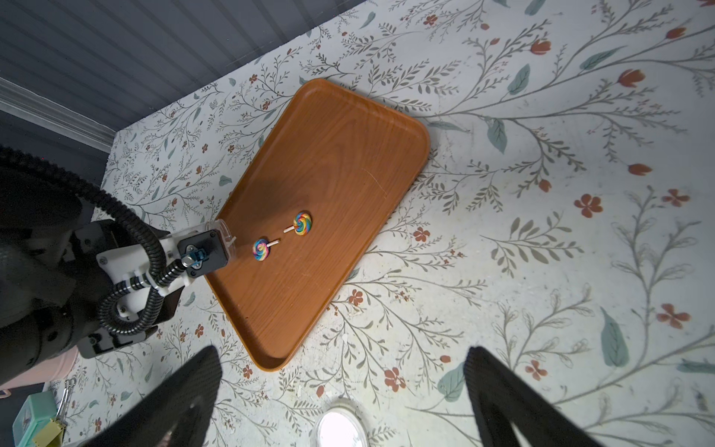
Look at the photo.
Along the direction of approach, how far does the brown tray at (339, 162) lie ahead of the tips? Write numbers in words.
Twenty-four centimetres.
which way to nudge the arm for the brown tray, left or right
Left.
